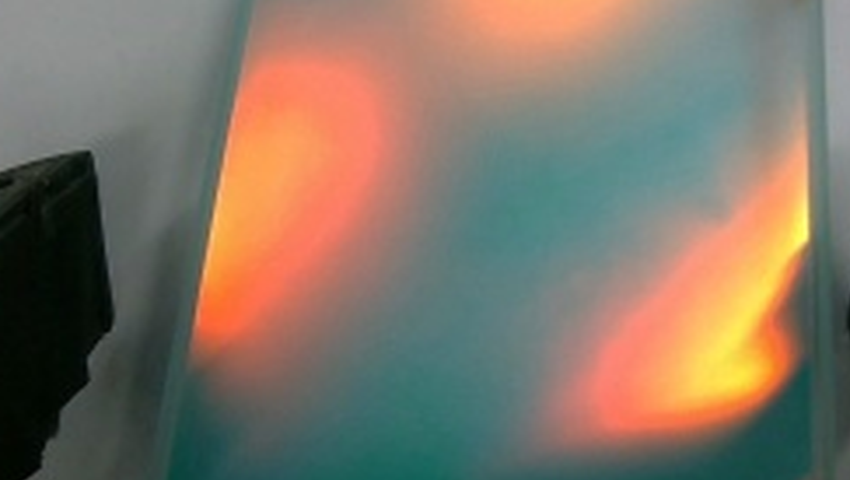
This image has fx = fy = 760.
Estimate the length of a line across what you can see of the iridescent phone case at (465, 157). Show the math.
Real size ≈ 7.8 cm
Opposite edges: (225, 157), (820, 157)
Size in the image = 820 - 225 = 595 px
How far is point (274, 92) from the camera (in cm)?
10.4
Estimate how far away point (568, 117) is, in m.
0.10
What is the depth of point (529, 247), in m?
0.10
